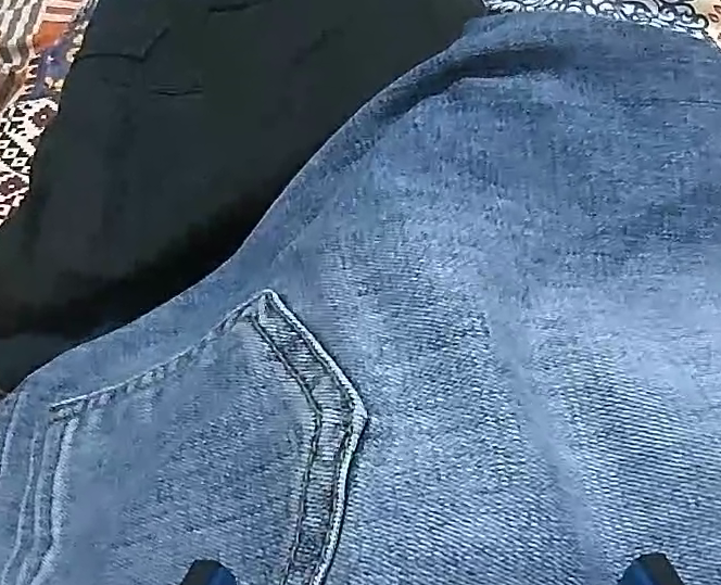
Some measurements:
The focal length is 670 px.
In this image, which is closer: the surface at (173, 531) or the surface at (511, 2)?
A. the surface at (173, 531) B. the surface at (511, 2)
Answer:
A. the surface at (173, 531)
How far does the faded blue denim pants at pixel (643, 374) lie from the point of view of this shot?
A. 13 cm B. 48 cm C. 24 cm D. 93 cm
Answer:
A. 13 cm
How far is the surface at (225, 135) from where the picture was taken?
A. 26 cm B. 16 cm
Answer:
A. 26 cm
Distance between the faded blue denim pants at pixel (643, 374) and the surface at (424, 498) please
A. 5 cm B. 10 cm
Answer:
A. 5 cm
i need the depth for the surface at (565, 136)
A. 17 cm B. 12 cm
Answer:
A. 17 cm
How long would a straight line from the surface at (310, 365) to the surface at (490, 74) be?
A. 10 cm B. 16 cm C. 6 cm
Answer:
A. 10 cm
